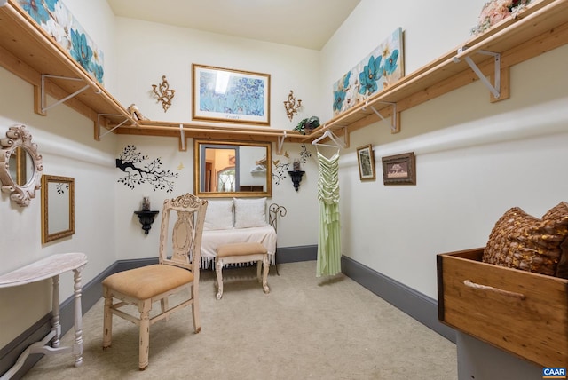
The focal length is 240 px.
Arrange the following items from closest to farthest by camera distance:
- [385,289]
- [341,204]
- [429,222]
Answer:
[429,222] → [385,289] → [341,204]

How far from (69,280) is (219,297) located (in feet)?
4.33

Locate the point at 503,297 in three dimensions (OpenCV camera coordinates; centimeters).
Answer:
(85, 42, 92)

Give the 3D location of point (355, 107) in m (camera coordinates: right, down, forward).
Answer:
(0.76, -0.87, 2.50)

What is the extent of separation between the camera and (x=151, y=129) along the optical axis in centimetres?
318

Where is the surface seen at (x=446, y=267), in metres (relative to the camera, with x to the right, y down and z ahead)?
(0.78, 0.37, 1.13)

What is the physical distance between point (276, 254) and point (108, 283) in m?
2.33

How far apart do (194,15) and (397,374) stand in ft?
14.1

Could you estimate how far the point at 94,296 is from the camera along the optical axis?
2447 mm

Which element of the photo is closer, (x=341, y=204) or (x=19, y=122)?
(x=19, y=122)

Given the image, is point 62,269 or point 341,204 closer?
point 62,269

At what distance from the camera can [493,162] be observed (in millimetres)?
1557

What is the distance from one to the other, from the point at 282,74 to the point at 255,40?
64cm

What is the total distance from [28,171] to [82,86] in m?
0.83

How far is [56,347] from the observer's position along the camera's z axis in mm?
1674

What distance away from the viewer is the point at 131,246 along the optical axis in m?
3.21

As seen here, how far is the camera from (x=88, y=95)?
6.98 ft

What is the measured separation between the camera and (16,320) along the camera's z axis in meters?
1.46

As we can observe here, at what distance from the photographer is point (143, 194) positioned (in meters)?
3.25

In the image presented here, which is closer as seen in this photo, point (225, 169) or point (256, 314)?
point (256, 314)

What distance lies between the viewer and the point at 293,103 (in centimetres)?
388

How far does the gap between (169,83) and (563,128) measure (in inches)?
155

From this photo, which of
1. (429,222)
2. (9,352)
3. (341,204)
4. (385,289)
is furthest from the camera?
(341,204)
